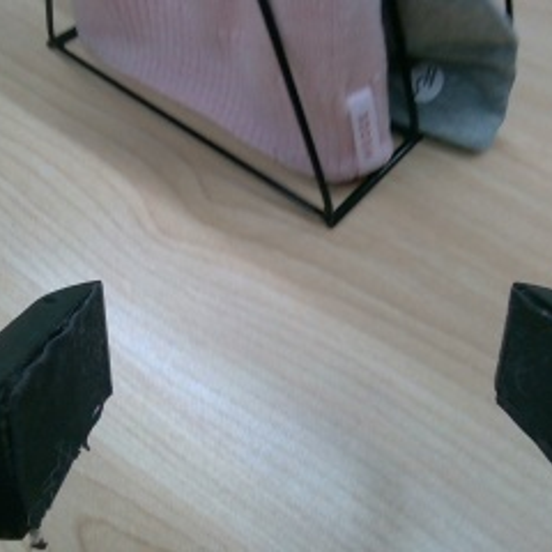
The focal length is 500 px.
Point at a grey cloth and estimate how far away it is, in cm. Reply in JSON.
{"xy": [461, 40], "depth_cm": 19.8}
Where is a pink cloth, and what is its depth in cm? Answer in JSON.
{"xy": [189, 44], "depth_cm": 21.8}
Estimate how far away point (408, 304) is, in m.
0.183
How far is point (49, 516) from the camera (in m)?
0.146
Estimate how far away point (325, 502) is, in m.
0.147
